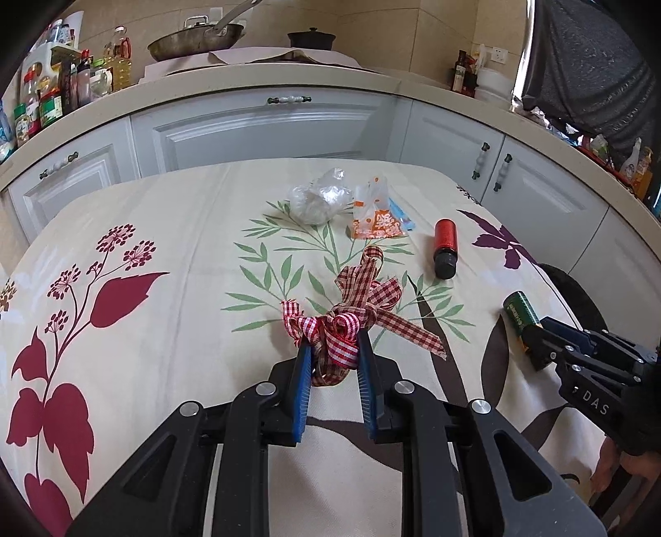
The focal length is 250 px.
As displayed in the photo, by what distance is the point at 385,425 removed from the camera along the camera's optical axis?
0.210 ft

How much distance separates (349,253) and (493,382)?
6.22 inches

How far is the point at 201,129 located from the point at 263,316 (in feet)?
1.777

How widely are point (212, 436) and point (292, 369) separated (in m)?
0.039

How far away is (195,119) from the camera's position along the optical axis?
432 millimetres

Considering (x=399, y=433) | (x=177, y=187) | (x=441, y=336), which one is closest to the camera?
(x=399, y=433)

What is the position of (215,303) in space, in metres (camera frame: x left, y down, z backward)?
(0.084, 0.019, -0.166)

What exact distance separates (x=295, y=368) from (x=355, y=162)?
14.91 inches

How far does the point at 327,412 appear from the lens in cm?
12.5

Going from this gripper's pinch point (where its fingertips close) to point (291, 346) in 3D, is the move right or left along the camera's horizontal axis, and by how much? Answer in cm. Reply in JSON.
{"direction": "left", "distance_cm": 2.6}

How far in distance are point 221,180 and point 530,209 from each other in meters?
0.714

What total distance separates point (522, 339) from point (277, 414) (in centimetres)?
18.7

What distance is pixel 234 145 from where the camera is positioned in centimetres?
53.8

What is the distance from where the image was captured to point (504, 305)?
18.6 centimetres

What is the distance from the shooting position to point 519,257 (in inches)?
10.03

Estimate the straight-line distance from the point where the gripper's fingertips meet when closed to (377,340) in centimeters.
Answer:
4.3

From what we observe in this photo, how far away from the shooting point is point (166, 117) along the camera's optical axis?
383 mm

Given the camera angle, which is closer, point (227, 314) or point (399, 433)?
point (399, 433)

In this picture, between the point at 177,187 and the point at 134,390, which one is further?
the point at 177,187

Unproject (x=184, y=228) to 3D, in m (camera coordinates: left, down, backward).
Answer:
(0.153, -0.051, -0.225)

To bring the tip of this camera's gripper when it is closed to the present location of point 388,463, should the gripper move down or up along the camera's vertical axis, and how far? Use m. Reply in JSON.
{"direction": "down", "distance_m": 0.063}

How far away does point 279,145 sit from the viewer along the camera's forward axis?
2.008ft

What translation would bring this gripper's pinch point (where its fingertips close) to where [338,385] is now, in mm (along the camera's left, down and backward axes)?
(-3, 27, -6)

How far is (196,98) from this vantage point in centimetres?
39.6

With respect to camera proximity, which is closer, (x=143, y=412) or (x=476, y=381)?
(x=143, y=412)

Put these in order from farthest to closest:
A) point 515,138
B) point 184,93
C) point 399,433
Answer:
point 515,138
point 184,93
point 399,433

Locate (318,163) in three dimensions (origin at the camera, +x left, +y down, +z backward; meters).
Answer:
(0.025, -0.179, -0.371)
